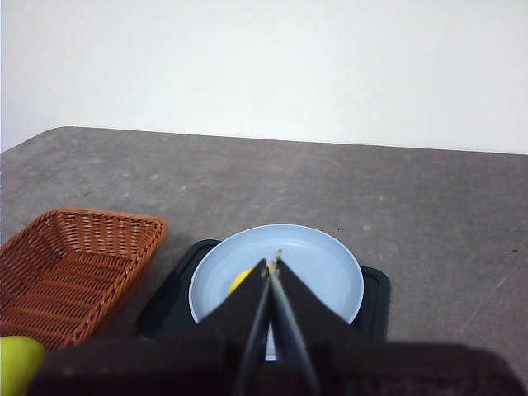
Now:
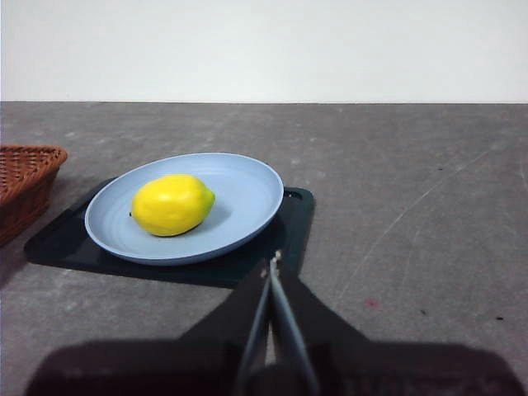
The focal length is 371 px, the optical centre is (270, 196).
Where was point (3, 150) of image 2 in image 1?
[111, 218]
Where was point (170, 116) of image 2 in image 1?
[241, 157]
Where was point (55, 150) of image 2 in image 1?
[157, 224]
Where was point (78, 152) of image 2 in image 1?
[165, 200]
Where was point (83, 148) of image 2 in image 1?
[169, 196]
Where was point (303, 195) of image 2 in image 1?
[379, 280]
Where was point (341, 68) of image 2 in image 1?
[412, 115]
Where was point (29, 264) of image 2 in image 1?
[142, 338]
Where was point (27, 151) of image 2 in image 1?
[132, 221]
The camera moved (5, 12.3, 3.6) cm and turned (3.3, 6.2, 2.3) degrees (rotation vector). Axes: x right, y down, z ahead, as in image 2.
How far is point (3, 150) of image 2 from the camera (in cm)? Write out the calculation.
Same point in image 1: (111, 218)
Lens distortion: small
Corrected for the turn = (111, 218) rotated by (-3.3, -6.2, -2.3) degrees = (61, 249)
Disparity in y = 249 − 150 = 99 px
Pixels from centre = 249 − 196 = 53 px
Depth = (focal length × move down − pixels from centre × move ahead) / disparity = (371 × 12.3 − 53 × 3.6) / 99 = (4563.3 − 190.8) / 99 = 4372.5 / 99 = 44.2 cm
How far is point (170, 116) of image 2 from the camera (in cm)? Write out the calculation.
Same point in image 1: (241, 157)
Lens distortion: small
Corrected for the turn = (241, 157) rotated by (-3.3, -6.2, -2.3) degrees = (199, 180)
Disparity in y = 180 − 116 = 64 px
Pixels from centre = 180 − 196 = -16 px
Depth = (focal length × move down − pixels from centre × move ahead) / disparity = (371 × 12.3 − (-16) × 3.6) / 64 = (4563.3 − (-57.6)) / 64 = 4620.9 / 64 = 72.2 cm
